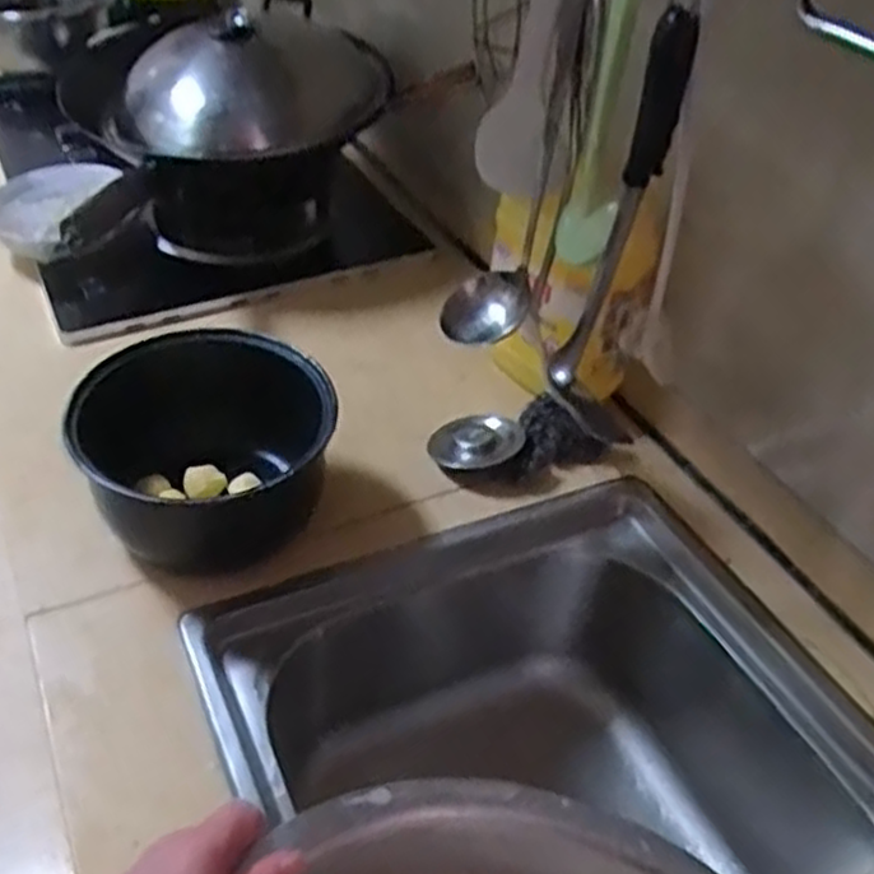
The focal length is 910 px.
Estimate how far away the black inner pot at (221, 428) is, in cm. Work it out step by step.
Opposite edges: (62, 428), (336, 428)
Actual size ≈ 22.7 cm
Apparent size = 336 - 62 = 274 px
Distance from the camera = focal length × actual size / apparent size = 910 × 22.7 / 274 = 75.4 cm
